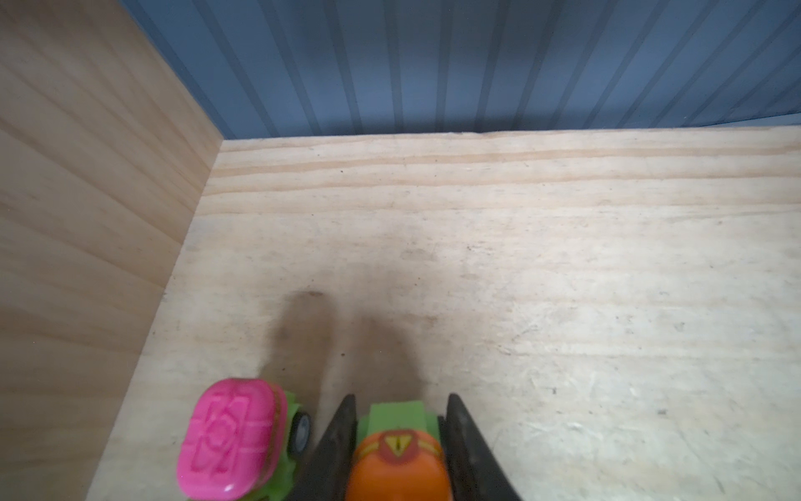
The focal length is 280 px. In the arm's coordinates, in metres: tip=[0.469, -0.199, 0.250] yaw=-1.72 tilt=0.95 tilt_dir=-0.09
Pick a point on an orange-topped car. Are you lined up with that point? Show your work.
Orange-topped car: at (396, 459)
Spot straight below the gripper: (398, 413)
Offset right in the image ≈ 0.001 m
Offset up in the image ≈ -0.009 m
Image right, in the arm's axes = (cos(yaw), sin(yaw)) = (cos(-1.72), sin(-1.72)) = (-0.149, -0.989)
Image up, in the arm's axes = (-sin(yaw), cos(yaw)) = (0.989, -0.149)
Move = offset right * image right + offset up * image up = 0.001 * (-0.149, -0.989) + (-0.009) * (0.989, -0.149) = (-0.009, 0.000) m
Target = tip + move = (0.469, -0.199) + (-0.009, 0.000) = (0.460, -0.199) m
Distance to move = sqrt((-0.009)^2 + 0.000^2) = 0.009 m
Lined up (within 0.02 m)? 0.009 < 0.02, so yes
